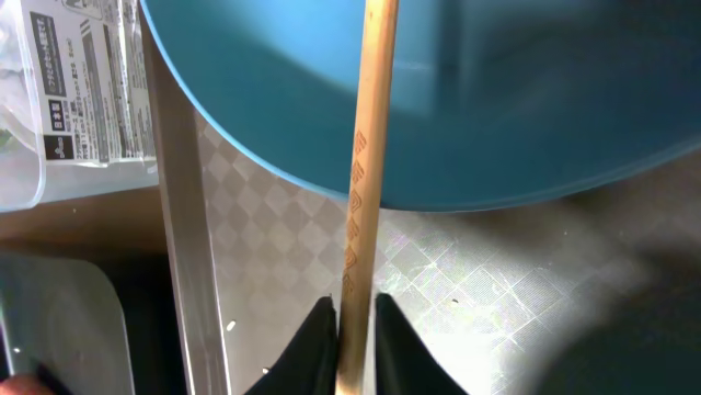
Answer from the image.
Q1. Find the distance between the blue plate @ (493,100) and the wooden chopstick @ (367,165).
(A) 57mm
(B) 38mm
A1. (A)

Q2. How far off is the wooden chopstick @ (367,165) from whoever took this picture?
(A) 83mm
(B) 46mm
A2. (A)

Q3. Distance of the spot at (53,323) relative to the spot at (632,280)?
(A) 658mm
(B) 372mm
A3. (B)

